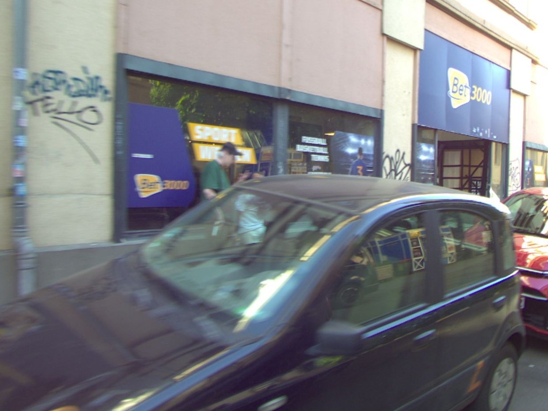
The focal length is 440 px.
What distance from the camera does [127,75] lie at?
469 centimetres

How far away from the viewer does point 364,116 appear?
755cm

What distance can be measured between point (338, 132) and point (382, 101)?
1217 mm

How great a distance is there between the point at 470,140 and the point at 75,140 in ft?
32.9

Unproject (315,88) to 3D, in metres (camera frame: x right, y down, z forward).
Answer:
(0.62, -1.69, 6.49)

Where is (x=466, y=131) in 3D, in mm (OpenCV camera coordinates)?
(4294, -1594, 9659)

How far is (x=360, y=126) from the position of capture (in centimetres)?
793

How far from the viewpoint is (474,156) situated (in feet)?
36.8

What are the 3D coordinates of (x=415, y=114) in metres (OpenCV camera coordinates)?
(2.74, -1.69, 8.35)

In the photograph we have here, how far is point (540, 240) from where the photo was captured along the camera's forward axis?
4488 millimetres

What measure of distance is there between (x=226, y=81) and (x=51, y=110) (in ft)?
6.71

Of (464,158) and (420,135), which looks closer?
(420,135)

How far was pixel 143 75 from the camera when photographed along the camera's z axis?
480cm

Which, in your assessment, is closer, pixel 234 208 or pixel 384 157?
pixel 234 208

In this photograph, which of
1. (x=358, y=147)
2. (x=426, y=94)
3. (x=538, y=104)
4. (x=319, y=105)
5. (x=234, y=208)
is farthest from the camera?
(x=538, y=104)

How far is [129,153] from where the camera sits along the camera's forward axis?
475 cm

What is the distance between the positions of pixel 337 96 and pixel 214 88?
221 cm

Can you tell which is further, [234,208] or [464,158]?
[464,158]

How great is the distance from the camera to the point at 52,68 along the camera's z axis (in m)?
4.21

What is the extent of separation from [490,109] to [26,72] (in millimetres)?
9925

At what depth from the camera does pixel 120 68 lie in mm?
4569

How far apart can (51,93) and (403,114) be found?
6.08 m

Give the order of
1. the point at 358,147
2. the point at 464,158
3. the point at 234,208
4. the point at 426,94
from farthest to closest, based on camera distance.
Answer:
the point at 464,158 → the point at 426,94 → the point at 358,147 → the point at 234,208
